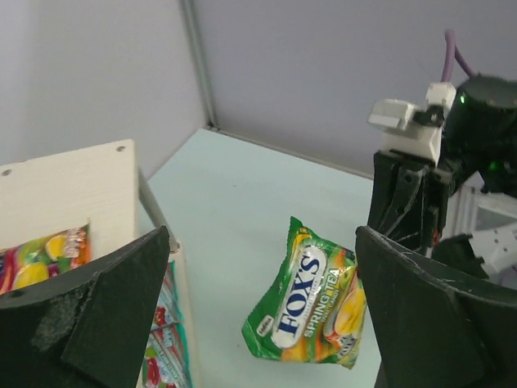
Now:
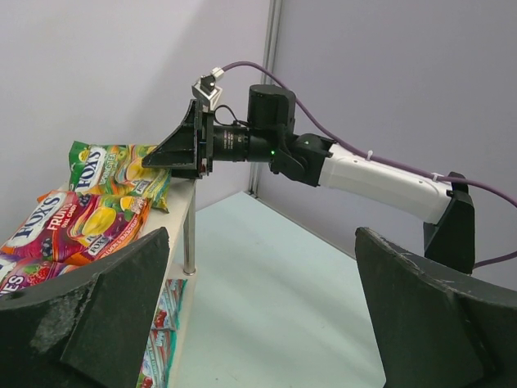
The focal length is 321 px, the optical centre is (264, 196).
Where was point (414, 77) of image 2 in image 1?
out of view
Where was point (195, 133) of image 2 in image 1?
moved
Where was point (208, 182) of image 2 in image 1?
[158, 136]
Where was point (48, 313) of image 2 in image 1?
on the gripper
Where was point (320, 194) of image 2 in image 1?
[286, 111]
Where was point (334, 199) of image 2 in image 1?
[303, 113]
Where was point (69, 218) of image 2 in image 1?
out of view
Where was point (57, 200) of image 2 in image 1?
out of view
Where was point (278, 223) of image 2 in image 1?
[250, 156]
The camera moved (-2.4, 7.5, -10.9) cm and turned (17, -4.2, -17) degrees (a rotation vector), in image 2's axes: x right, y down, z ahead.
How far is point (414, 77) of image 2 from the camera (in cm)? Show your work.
Same point in image 1: out of view, so can't triangulate
Estimated depth ≈ 74.4 cm
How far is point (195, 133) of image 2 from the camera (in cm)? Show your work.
Same point in image 1: it moved, so can't triangulate
Estimated depth ≈ 45.3 cm
